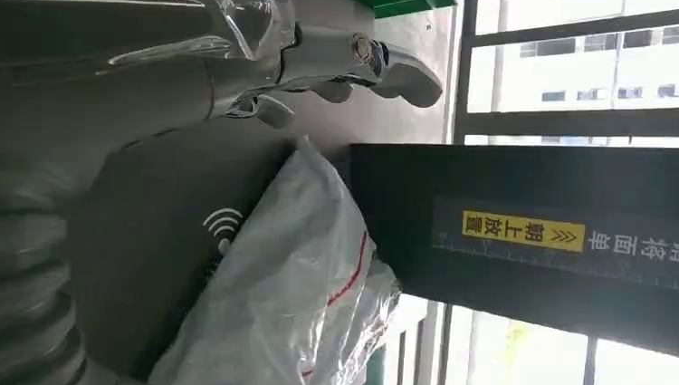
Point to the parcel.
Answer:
(290, 290)

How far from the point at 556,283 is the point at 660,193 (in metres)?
0.083

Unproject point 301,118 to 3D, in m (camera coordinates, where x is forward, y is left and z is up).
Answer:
(0.324, 0.032, 0.062)

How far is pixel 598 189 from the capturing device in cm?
24.2

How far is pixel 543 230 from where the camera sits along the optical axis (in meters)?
0.264

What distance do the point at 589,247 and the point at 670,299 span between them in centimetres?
4.8

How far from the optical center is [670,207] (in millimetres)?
219

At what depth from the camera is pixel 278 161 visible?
305 millimetres

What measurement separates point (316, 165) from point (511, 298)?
0.173 metres

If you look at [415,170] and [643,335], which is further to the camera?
[415,170]

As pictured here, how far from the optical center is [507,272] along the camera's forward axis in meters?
0.281

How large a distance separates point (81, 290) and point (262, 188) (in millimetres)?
138

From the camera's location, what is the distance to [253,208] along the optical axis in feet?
0.920

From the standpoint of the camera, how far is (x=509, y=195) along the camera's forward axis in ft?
0.916

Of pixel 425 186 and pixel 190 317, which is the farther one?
pixel 425 186

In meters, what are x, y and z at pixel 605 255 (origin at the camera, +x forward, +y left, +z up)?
(0.241, -0.168, -0.040)

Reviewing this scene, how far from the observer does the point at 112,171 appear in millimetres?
185
